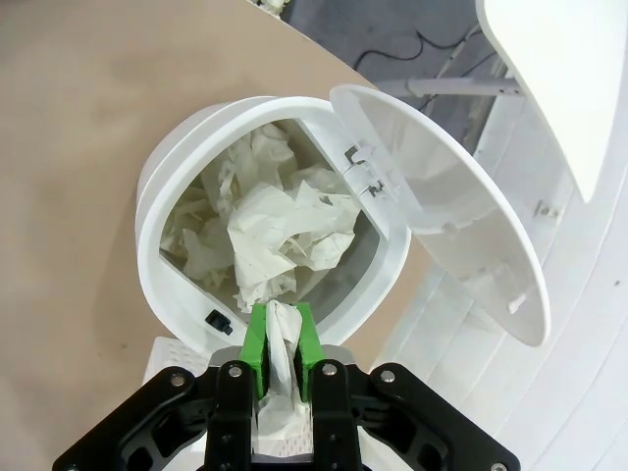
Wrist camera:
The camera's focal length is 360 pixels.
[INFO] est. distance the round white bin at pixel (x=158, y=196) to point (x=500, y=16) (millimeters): 466
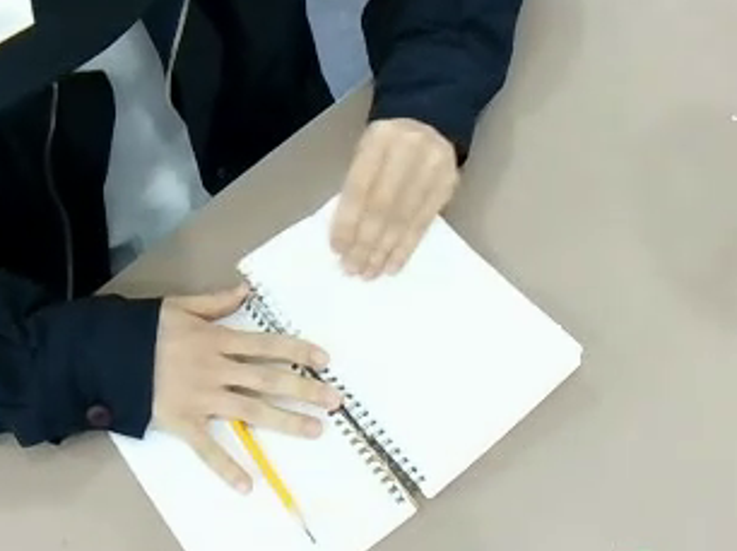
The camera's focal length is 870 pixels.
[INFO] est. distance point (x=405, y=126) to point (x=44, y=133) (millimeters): 263
